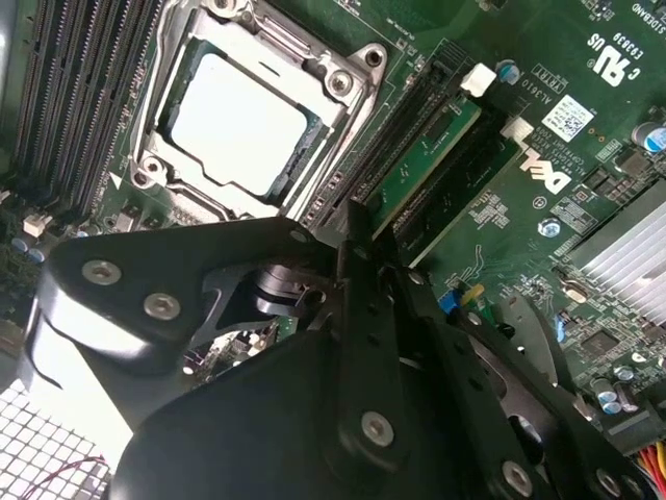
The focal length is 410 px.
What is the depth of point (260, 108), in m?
0.15
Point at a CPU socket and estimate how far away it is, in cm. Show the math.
Location: (253, 111)
Opposite edges: (148, 85), (347, 147)
Size in pixels = sqrt((347 - 148)^2 + (147 - 85)^2) = 208 px
Real size ≈ 7.8 cm
Depth = focal length * real size / size in pixels = 410 * 7.8 / 208 = 15.4 cm
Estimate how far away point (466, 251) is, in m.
0.17
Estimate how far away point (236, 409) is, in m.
0.07
